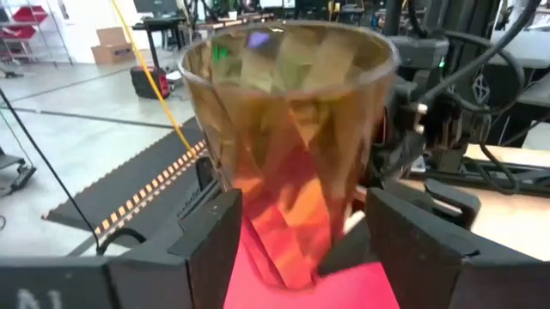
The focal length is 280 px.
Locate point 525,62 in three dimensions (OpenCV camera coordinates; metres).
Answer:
(0.573, -0.219, 0.636)

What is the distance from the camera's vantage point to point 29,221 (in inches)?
67.97

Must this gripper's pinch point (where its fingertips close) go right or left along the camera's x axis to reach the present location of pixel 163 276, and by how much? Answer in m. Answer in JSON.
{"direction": "left", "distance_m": 0.031}

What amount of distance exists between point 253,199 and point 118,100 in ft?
14.251

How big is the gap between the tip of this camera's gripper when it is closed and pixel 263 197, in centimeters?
2.4

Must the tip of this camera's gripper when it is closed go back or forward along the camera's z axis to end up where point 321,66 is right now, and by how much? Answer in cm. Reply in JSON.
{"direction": "forward", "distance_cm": 5.0}

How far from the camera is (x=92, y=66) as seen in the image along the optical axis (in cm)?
531.9

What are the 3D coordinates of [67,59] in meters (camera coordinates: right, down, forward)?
(-4.120, -1.916, 5.401)

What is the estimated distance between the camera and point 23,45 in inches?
211.16

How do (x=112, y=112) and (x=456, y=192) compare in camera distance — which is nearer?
(x=456, y=192)

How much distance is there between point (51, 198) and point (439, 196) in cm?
243.1

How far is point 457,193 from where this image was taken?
0.173 m

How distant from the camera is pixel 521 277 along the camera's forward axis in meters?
0.045

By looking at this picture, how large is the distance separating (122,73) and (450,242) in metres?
6.078

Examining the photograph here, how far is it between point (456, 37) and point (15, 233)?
226.9 centimetres

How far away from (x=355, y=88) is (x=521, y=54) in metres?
0.854

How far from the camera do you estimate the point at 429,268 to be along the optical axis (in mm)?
68

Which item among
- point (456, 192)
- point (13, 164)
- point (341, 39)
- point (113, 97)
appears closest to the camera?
point (341, 39)

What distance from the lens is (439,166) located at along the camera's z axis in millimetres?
465

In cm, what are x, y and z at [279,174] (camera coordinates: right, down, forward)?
(0.1, 0.7, 11.9)

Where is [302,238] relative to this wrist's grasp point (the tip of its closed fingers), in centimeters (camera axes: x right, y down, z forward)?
(0.3, 2.3, 3.5)

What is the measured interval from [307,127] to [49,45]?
7120 mm

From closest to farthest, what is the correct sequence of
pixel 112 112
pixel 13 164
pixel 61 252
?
pixel 61 252
pixel 13 164
pixel 112 112

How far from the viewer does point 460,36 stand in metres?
0.264

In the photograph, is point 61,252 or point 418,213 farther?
point 61,252

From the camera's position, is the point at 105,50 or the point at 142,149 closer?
the point at 142,149

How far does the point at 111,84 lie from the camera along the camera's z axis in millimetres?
4557
